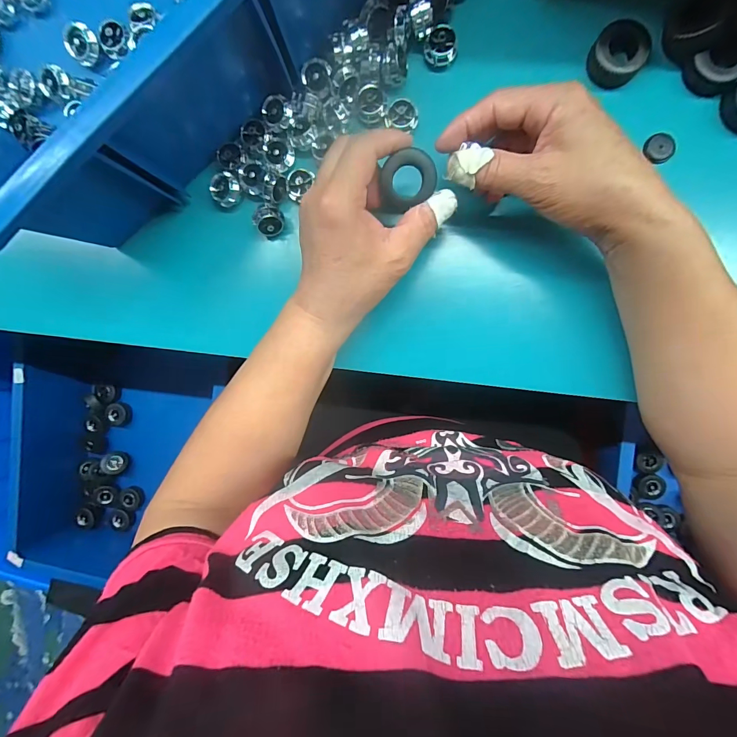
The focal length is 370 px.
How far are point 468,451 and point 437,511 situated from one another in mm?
85

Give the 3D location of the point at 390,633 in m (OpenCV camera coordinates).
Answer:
(0.009, 0.104, 0.145)

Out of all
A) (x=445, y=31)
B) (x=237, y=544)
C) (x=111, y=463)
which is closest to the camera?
(x=237, y=544)

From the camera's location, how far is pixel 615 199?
0.211m

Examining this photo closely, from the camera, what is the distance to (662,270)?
22.4 centimetres

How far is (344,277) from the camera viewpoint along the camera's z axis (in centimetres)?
24.0

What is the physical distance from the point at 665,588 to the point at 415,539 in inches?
4.56

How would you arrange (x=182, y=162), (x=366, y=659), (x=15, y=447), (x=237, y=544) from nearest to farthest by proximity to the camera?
(x=366, y=659), (x=237, y=544), (x=182, y=162), (x=15, y=447)

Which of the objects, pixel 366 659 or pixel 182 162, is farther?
pixel 182 162

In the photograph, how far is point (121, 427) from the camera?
0.595 meters

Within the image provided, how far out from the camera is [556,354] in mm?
310

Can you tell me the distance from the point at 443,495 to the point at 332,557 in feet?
0.256

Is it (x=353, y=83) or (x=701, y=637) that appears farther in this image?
(x=353, y=83)

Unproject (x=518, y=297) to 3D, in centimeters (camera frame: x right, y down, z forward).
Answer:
(12.0, -5.6, 29.6)

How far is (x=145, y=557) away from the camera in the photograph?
0.742 ft

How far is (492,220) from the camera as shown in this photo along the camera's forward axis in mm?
315

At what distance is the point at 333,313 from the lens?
251mm

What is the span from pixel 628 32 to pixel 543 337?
0.739 ft

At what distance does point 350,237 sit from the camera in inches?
9.03

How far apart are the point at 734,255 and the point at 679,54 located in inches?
6.11

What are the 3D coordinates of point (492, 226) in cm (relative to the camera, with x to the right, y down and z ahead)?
(10.6, -12.1, 31.6)

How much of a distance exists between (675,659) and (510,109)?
285mm

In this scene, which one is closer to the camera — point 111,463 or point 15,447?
point 15,447
